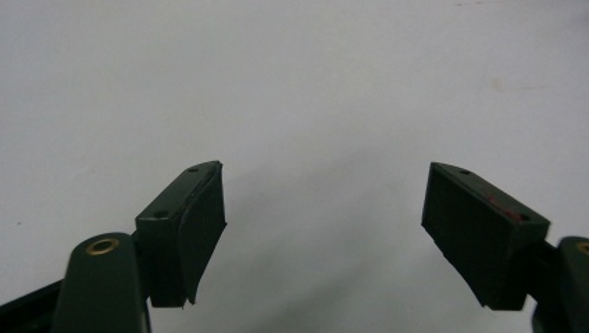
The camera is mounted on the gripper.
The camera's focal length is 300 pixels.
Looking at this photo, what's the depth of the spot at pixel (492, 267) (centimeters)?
7.0 cm
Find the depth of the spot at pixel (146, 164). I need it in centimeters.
14.8 cm
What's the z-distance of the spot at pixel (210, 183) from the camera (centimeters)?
8.9 cm
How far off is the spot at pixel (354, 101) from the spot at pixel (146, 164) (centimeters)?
11.2 cm
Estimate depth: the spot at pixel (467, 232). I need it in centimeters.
7.8 cm
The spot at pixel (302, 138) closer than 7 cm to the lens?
Nope
